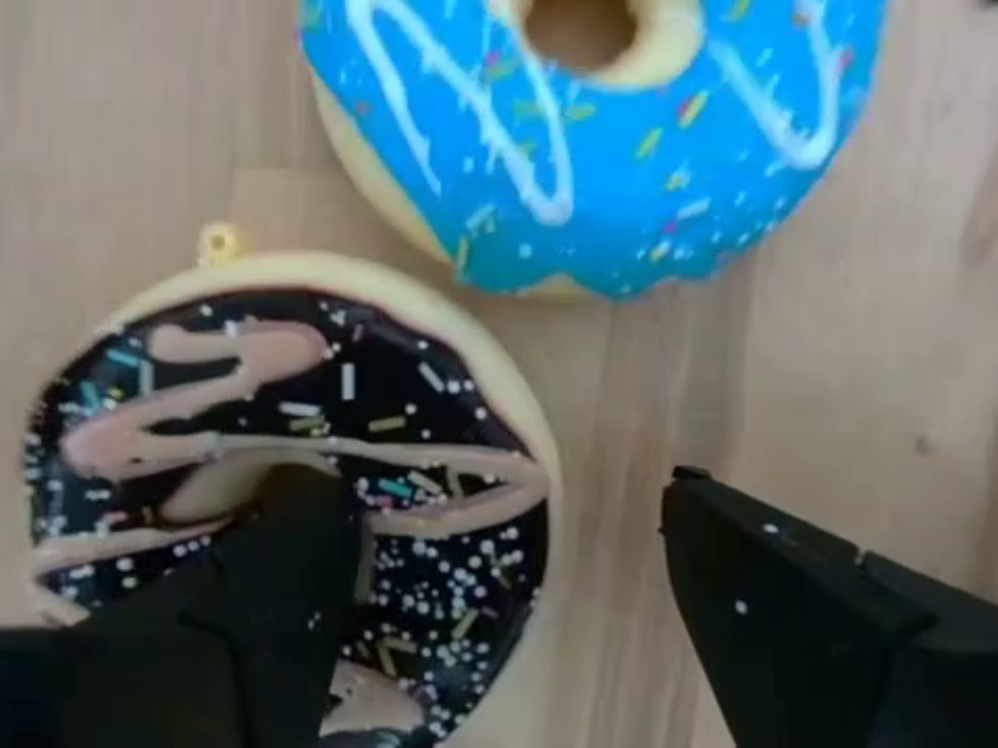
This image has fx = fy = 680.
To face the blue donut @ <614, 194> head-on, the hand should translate 12 mm to the right and 47 mm up.
